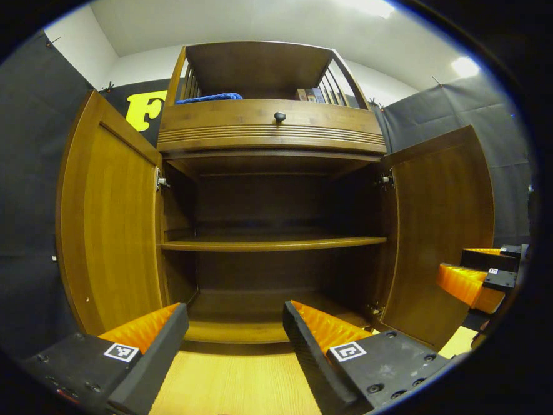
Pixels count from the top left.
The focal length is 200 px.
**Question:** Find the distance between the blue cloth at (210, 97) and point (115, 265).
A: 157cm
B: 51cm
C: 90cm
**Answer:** B: 51cm

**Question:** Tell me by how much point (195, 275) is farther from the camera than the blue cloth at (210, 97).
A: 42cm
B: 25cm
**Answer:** B: 25cm

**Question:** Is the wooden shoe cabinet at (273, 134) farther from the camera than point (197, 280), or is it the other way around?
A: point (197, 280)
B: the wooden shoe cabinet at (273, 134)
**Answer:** A: point (197, 280)

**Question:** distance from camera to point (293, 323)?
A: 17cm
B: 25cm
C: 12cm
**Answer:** C: 12cm

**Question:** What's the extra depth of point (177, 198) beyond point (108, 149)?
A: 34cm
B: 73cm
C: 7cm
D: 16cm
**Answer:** A: 34cm

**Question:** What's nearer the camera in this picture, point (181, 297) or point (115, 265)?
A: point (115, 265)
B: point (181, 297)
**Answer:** A: point (115, 265)

